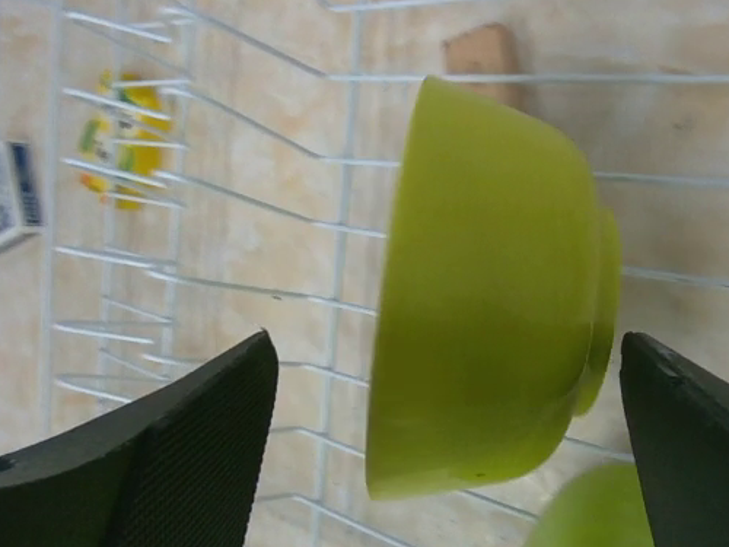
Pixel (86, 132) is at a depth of 38.8cm.
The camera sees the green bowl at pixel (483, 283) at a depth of 12.3cm.
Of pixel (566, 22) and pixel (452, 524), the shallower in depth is pixel (566, 22).
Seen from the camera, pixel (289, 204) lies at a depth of 31.6cm.
